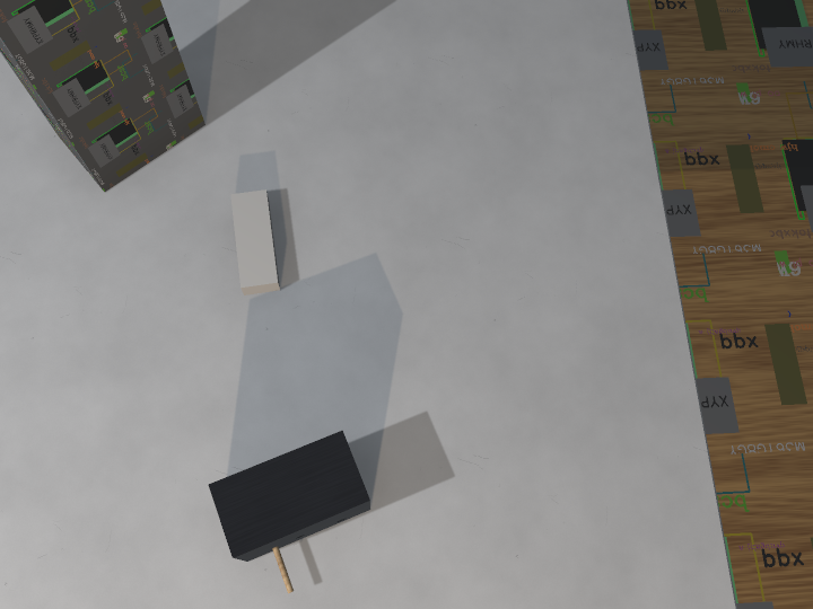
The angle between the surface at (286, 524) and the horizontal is 0 deg.
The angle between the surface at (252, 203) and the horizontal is 0 deg.
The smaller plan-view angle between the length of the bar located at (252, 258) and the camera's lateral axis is 80 deg.
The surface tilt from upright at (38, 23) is 0 deg.
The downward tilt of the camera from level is 70 deg.
